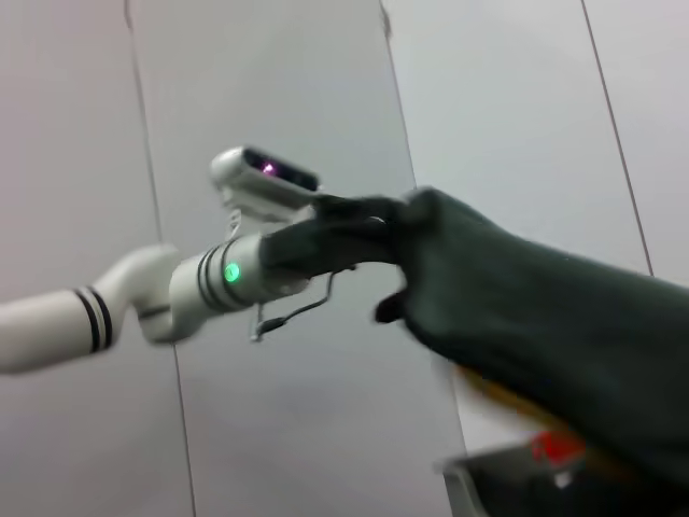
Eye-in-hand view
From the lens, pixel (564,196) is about 71.3 cm away.
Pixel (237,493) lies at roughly 76.9 cm from the camera.
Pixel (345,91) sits 96.4 cm from the camera.
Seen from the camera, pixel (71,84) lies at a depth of 80.3 cm.
